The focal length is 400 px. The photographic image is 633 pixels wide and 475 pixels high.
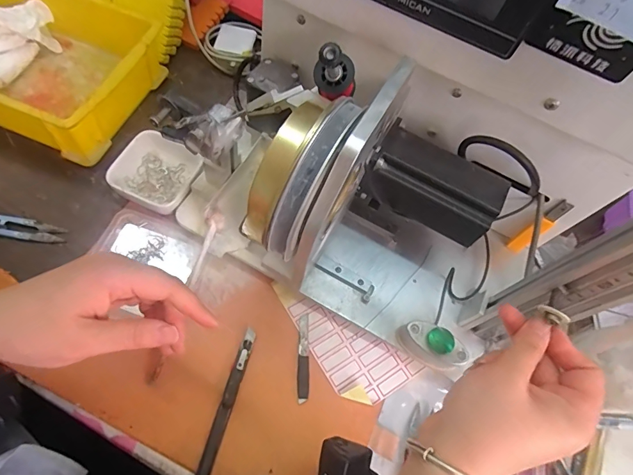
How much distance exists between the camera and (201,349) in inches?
13.98

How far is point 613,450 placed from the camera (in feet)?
1.272

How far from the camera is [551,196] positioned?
37.4 cm

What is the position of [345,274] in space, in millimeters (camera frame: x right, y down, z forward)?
(28, 37, 393)

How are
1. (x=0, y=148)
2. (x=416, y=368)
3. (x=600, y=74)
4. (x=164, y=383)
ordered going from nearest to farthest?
(x=600, y=74) → (x=164, y=383) → (x=416, y=368) → (x=0, y=148)

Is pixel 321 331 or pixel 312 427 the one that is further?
pixel 321 331

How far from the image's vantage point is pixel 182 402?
33.7 centimetres

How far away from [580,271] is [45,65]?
1.997 feet

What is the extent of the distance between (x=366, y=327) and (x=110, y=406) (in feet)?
0.781

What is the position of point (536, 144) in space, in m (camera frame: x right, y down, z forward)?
(0.186, -0.079, 0.348)

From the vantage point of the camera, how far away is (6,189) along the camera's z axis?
40.8 cm

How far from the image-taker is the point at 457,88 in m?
0.334

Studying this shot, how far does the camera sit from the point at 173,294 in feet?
0.884

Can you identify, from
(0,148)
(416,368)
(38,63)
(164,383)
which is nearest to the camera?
(164,383)

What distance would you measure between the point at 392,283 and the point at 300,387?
0.135 m

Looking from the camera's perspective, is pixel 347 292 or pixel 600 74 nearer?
pixel 600 74

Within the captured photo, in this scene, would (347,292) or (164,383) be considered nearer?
(164,383)

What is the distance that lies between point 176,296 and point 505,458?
0.761 ft

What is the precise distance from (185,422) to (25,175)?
1.046 ft

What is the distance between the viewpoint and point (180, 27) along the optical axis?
515 mm

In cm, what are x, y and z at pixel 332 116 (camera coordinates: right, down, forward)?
(1.0, -7.5, 24.5)

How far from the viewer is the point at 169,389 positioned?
0.339 metres

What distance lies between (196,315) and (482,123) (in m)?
0.286
